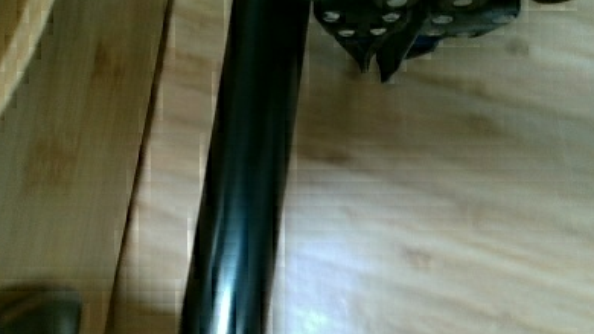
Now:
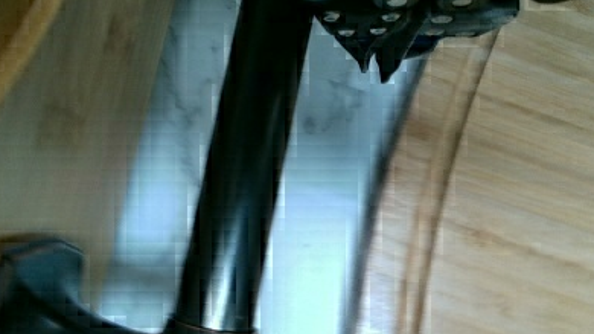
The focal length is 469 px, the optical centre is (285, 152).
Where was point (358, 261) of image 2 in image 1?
out of view
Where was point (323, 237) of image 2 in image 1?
out of view
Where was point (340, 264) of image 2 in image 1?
out of view
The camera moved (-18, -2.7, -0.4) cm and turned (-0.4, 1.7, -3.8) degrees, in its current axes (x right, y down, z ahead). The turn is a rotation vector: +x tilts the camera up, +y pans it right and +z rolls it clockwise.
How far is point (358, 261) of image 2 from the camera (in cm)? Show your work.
Same point in image 1: out of view, so can't triangulate
Estimated depth: about 20.0 cm
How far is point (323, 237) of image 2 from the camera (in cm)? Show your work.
Same point in image 1: out of view, so can't triangulate
Estimated depth: about 20.2 cm
